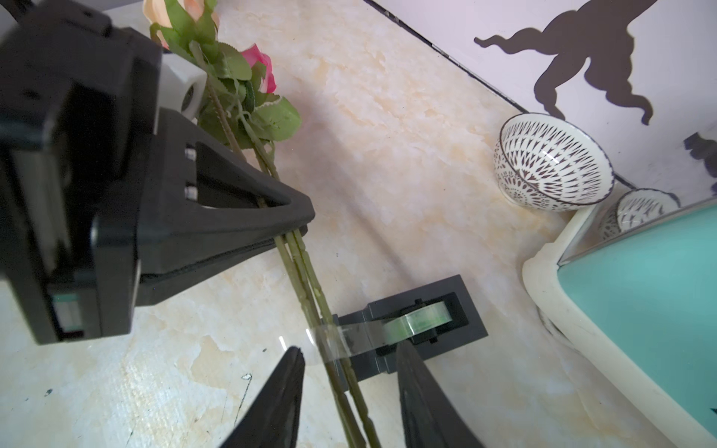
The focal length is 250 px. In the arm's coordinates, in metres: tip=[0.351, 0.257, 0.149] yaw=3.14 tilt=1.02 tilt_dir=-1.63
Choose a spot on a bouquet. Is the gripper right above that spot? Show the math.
Bouquet: pixel (306, 289)
Where the gripper would land: (348, 361)
Error right in the image ≈ -0.020 m
Error up in the image ≈ 0.027 m
Image right, in the arm's axes = (cos(yaw), sin(yaw)) = (cos(3.14), sin(3.14)) = (-1.000, 0.002)
Image up, in the arm's axes = (-sin(yaw), cos(yaw)) = (-0.002, -1.000)
Move = error right × image right + error up × image up = -0.020 × (-1.000, 0.002) + 0.027 × (-0.002, -1.000) = (0.020, -0.027) m
Target = tip + move = (0.351, 0.257) + (0.020, -0.027) = (0.371, 0.230) m
Distance to move = √(0.020² + (-0.027)²) = 0.034 m
Lined up (within 0.02 m)? 0.034 ≥ 0.02, so no
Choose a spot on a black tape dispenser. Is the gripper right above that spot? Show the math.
Black tape dispenser: pixel (469, 322)
Where the gripper would land: (348, 361)
Error right in the image ≈ 0.093 m
Error up in the image ≈ 0.028 m
Image right, in the arm's axes = (cos(yaw), sin(yaw)) = (cos(3.14), sin(3.14)) = (-1.000, 0.002)
Image up, in the arm's axes = (-sin(yaw), cos(yaw)) = (-0.002, -1.000)
Move = error right × image right + error up × image up = 0.093 × (-1.000, 0.002) + 0.028 × (-0.002, -1.000) = (-0.093, -0.028) m
Target = tip + move = (0.351, 0.257) + (-0.093, -0.028) = (0.258, 0.229) m
Distance to move = √((-0.093)² + (-0.028)²) = 0.097 m
Lined up (within 0.02 m)? 0.097 ≥ 0.02, so no
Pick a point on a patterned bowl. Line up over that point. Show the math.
Patterned bowl: pixel (551, 167)
Where the gripper would land: (348, 361)
Error right in the image ≈ 0.253 m
Error up in the image ≈ 0.201 m
Image right, in the arm's axes = (cos(yaw), sin(yaw)) = (cos(3.14), sin(3.14)) = (-1.000, 0.002)
Image up, in the arm's axes = (-sin(yaw), cos(yaw)) = (-0.002, -1.000)
Move = error right × image right + error up × image up = 0.253 × (-1.000, 0.002) + 0.201 × (-0.002, -1.000) = (-0.253, -0.200) m
Target = tip + move = (0.351, 0.257) + (-0.253, -0.200) = (0.098, 0.057) m
Distance to move = √((-0.253)² + (-0.200)²) = 0.323 m
Lined up already (within 0.02 m)? 0.323 ≥ 0.02, so no
